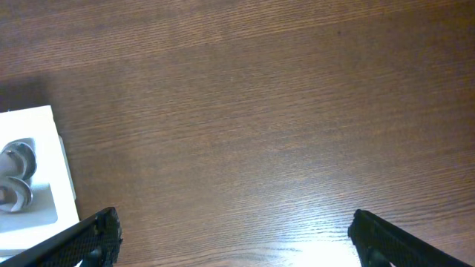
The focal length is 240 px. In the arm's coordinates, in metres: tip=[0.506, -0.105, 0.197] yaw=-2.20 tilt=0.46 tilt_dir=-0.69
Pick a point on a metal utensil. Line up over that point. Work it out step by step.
Metal utensil: at (15, 190)
Spot straight below the gripper: (231, 165)
Offset right in the image: about -0.224 m
Offset up in the image: about -0.021 m
Image right, in the arm's axes = (cos(yaw), sin(yaw)) = (cos(-2.20), sin(-2.20)) = (-0.589, -0.808)
Image up, in the arm's axes = (-sin(yaw), cos(yaw)) = (0.808, -0.589)
Move = offset right * image right + offset up * image up = -0.224 * (-0.589, -0.808) + (-0.021) * (0.808, -0.589) = (0.115, 0.193) m
New position = tip + move = (0.506, -0.105) + (0.115, 0.193) = (0.621, 0.088) m
Length of the move = sqrt(0.115^2 + 0.193^2) = 0.225 m
Lined up to begin with (within 0.02 m)? 0.225 >= 0.02, so no
